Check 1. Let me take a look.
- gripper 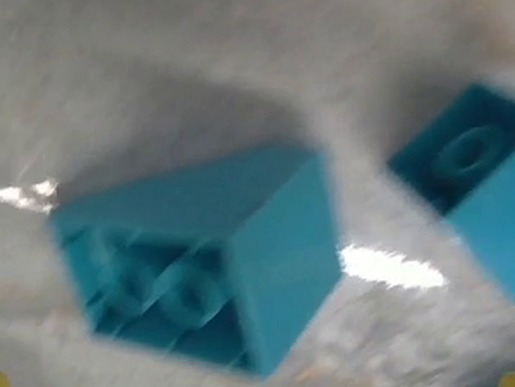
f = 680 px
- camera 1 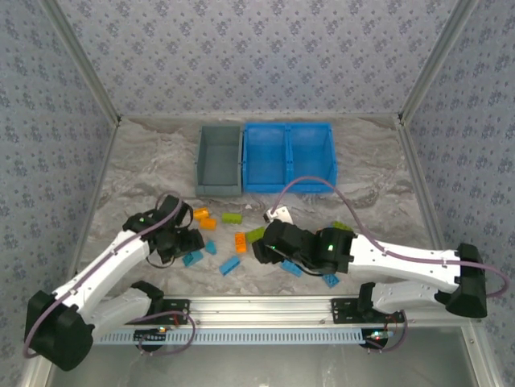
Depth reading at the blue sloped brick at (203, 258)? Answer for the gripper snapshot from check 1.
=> 12.7 centimetres
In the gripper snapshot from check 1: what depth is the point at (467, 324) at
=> 18.4 centimetres
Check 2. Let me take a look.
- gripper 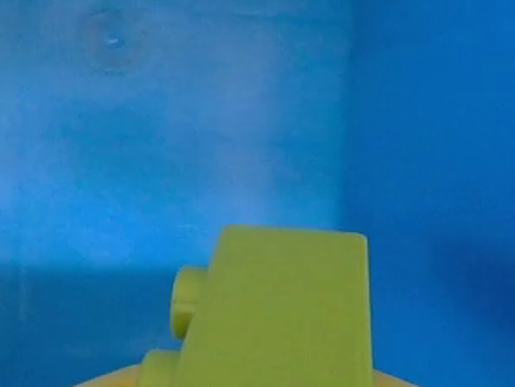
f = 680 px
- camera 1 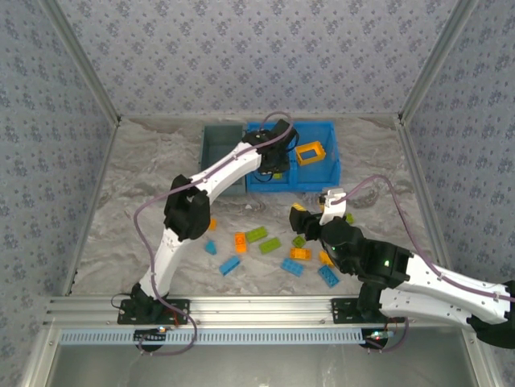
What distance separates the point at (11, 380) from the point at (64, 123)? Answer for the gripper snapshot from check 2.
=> 6.7 centimetres
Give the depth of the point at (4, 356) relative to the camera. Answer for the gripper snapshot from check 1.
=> 15.9 centimetres
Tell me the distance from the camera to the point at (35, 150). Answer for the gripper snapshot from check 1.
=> 14.2 centimetres
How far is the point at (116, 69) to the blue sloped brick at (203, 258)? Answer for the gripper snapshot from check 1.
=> 4.4 centimetres
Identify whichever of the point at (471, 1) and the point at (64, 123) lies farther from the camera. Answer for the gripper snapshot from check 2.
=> the point at (64, 123)
